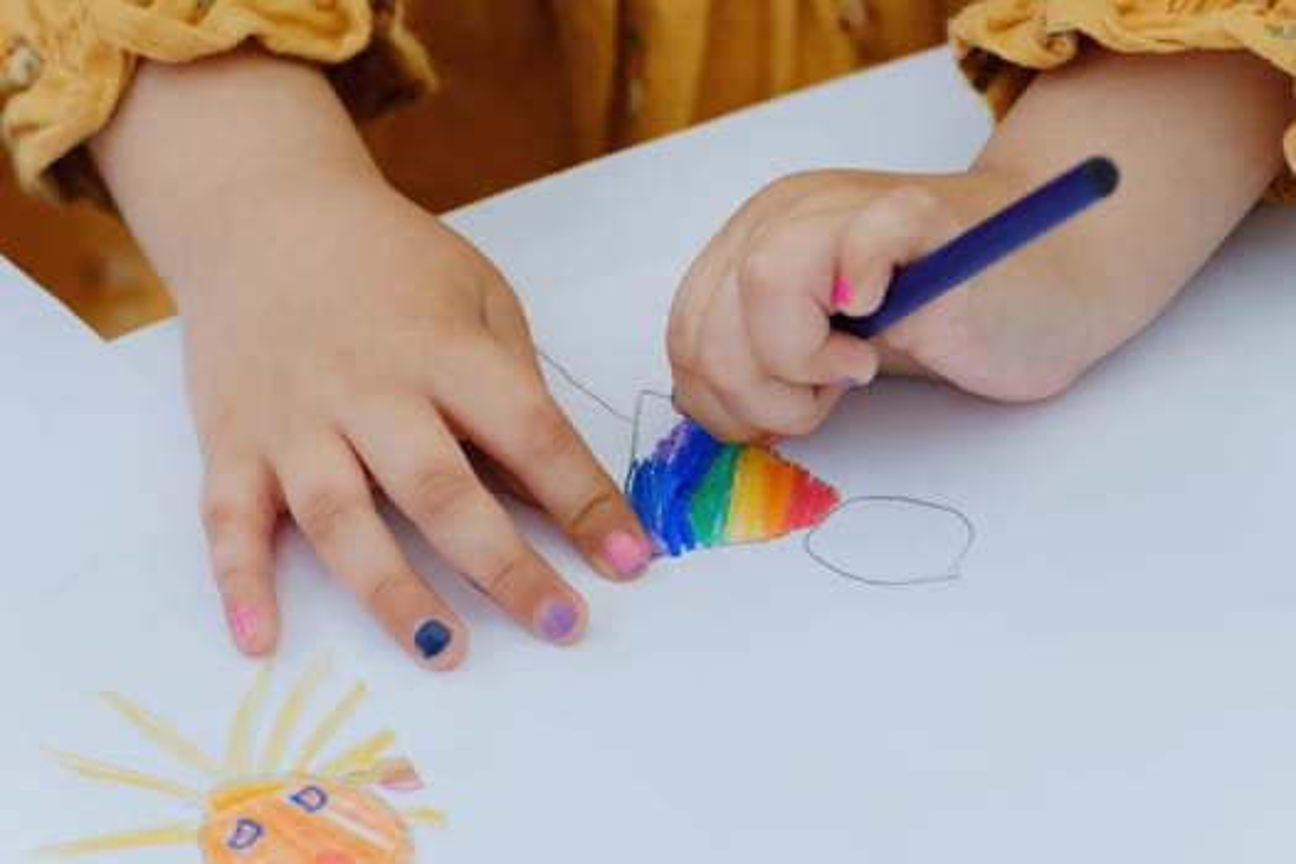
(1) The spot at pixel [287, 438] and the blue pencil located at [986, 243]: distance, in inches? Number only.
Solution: 7.2
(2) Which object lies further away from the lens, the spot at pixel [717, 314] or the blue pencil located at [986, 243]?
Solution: spot at pixel [717, 314]
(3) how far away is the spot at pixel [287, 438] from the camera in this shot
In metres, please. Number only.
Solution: 0.615
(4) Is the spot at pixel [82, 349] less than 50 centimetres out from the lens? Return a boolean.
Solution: False
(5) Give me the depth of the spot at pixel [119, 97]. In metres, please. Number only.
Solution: 0.697
